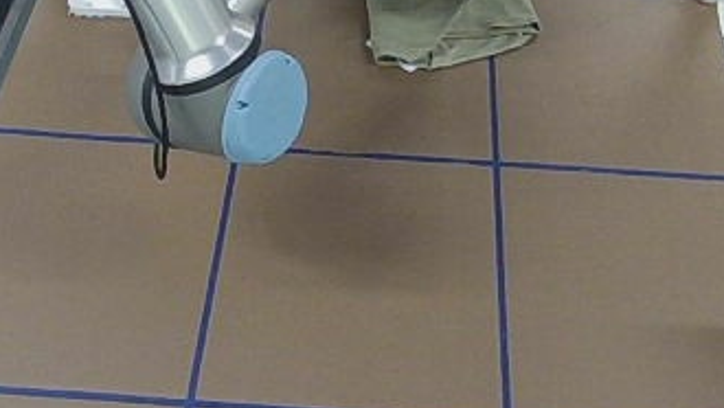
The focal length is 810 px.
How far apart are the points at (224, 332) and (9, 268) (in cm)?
32.2
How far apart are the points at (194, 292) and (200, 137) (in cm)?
35.3
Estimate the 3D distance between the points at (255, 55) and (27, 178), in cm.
58.5
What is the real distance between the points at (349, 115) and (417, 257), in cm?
27.4
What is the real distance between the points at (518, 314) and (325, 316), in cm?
26.0
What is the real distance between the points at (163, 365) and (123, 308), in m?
0.10
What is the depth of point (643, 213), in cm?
118.7
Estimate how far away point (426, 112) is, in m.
1.29
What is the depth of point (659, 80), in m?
1.34
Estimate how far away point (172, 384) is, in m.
1.03
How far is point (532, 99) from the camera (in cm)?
130.9
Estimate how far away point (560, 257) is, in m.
1.14
